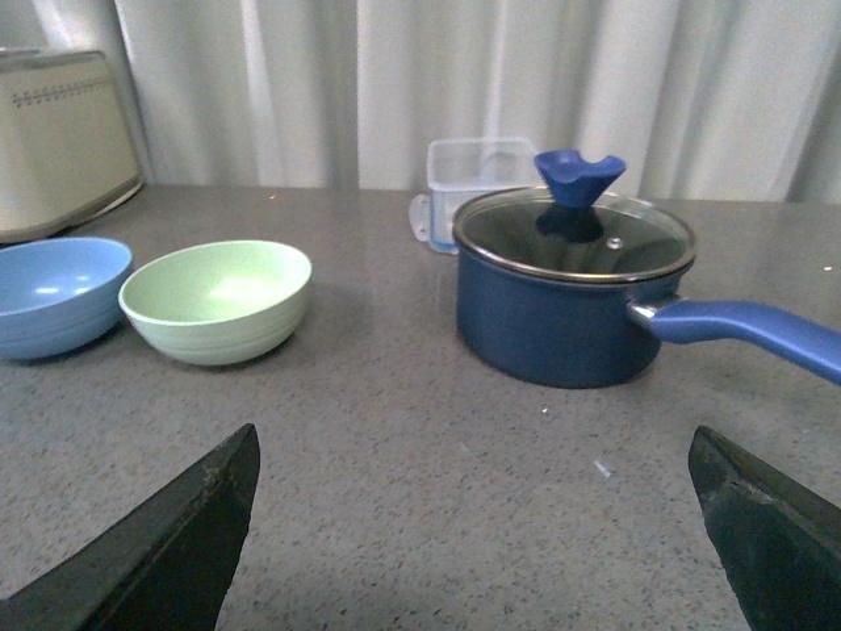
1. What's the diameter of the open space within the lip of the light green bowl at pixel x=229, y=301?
Approx. 11.8 centimeters
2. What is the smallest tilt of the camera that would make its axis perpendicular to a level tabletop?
Approx. 57°
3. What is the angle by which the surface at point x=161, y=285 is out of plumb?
Approx. 30°
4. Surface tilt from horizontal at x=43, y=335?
Approx. 90°
